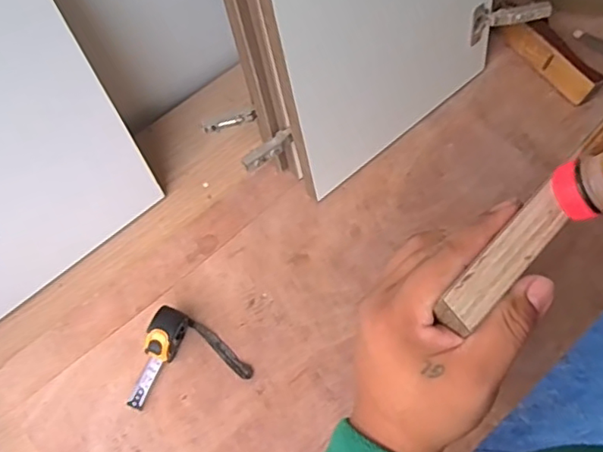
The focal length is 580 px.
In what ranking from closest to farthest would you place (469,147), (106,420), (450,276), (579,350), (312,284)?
(450,276) → (106,420) → (312,284) → (469,147) → (579,350)

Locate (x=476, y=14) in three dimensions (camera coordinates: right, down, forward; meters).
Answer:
(0.240, -0.290, 0.798)

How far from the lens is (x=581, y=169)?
27.8cm

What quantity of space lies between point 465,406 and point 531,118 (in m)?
0.686

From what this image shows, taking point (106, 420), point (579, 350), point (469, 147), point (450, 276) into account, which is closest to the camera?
point (450, 276)

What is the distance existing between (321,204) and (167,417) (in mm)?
340

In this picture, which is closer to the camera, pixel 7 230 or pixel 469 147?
pixel 7 230

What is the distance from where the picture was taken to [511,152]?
2.753 feet

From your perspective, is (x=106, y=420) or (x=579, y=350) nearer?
(x=106, y=420)

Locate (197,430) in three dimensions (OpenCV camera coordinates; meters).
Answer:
(-0.123, 0.242, 0.681)

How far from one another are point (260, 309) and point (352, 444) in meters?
0.441

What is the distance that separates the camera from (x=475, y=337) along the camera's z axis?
281 mm

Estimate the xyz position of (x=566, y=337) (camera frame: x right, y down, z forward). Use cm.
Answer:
(33.3, 14.1, 73.7)

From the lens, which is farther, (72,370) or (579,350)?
(579,350)

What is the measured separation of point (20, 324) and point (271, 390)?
333 mm

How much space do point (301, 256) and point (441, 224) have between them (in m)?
0.198

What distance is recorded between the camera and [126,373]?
70.5 centimetres

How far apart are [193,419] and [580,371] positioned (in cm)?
99.9

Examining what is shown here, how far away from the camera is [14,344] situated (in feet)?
2.339

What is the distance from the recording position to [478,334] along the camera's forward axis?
28.1cm

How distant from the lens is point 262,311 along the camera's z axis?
73.8 cm

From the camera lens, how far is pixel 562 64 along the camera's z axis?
0.847 metres

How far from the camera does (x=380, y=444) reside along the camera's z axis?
0.301 metres
